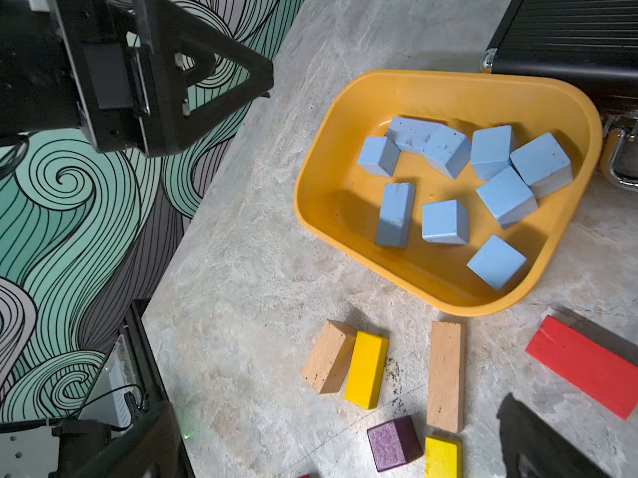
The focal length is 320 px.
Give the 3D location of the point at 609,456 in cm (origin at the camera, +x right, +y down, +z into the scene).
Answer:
(18.1, 12.6, 19.6)

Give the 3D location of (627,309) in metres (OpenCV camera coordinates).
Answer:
(0.204, 0.043, 0.207)

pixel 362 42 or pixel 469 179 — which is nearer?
pixel 469 179

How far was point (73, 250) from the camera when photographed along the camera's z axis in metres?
0.590

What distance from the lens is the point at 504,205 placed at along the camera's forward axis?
9.45 inches

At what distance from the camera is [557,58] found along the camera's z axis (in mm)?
212

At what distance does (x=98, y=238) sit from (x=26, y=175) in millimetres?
138

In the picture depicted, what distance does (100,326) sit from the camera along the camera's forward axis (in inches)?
26.58

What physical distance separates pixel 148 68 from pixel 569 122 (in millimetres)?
260

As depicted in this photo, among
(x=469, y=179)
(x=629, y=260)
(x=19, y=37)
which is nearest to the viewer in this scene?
(x=19, y=37)

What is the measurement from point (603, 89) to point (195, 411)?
1.736 feet

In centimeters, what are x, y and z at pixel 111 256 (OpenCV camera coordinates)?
(-39.2, 3.0, 63.1)

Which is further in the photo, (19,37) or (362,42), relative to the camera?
(362,42)

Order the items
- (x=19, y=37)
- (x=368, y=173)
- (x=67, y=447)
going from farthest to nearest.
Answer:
(x=67, y=447) > (x=368, y=173) > (x=19, y=37)

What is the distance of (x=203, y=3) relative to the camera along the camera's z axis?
22.06 inches

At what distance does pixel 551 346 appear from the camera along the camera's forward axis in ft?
0.709

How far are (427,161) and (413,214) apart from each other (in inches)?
2.09

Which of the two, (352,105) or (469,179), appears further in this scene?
(352,105)

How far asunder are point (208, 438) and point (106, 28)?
16.74 inches

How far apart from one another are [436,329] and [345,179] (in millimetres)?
189

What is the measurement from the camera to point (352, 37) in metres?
0.449

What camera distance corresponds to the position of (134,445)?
83 millimetres

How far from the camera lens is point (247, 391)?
0.399 meters
